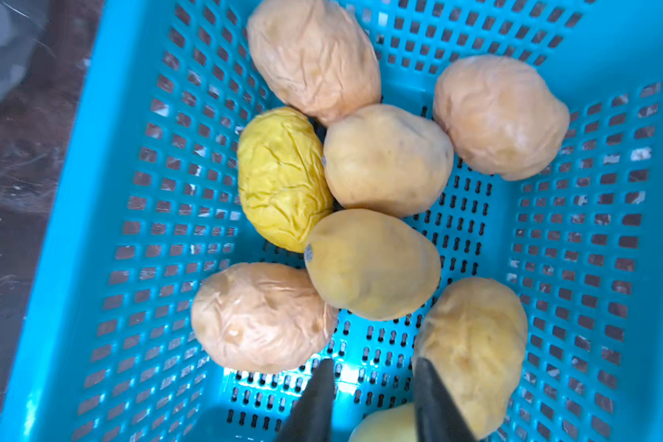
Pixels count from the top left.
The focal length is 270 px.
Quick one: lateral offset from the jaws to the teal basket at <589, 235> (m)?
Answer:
right: 0.122 m
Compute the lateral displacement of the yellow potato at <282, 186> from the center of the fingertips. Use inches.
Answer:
left: 2.1 in
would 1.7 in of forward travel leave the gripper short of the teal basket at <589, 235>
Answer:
yes
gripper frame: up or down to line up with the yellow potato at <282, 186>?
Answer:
up
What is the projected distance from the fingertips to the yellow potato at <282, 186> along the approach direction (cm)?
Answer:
8.7 cm
